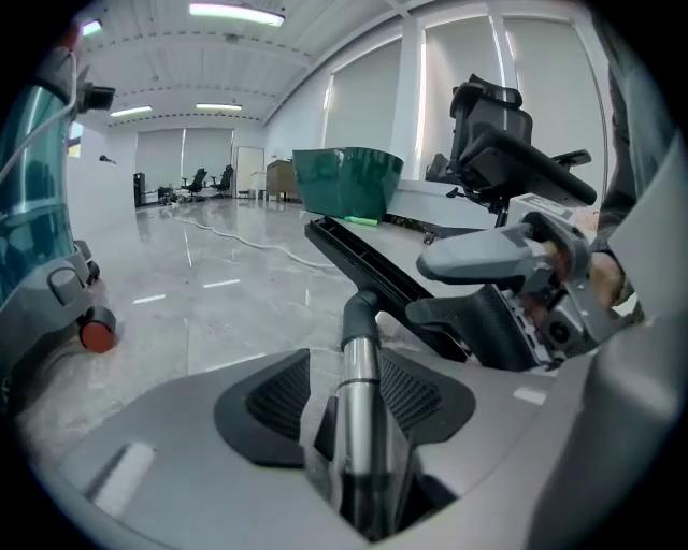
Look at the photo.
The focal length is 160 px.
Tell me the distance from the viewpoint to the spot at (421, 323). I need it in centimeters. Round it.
The distance between the lens and the spot at (421, 323) is 14 cm.
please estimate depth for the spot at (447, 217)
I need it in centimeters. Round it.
The depth of the spot at (447, 217) is 110 cm.
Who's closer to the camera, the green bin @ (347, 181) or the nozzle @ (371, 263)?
Checking the green bin @ (347, 181) against the nozzle @ (371, 263), the one with less depth is the nozzle.
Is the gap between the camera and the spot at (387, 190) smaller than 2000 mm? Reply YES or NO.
YES.
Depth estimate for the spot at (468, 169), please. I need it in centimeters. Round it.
In this image, the depth of the spot at (468, 169) is roughly 48 cm.
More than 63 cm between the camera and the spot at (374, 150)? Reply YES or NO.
YES.
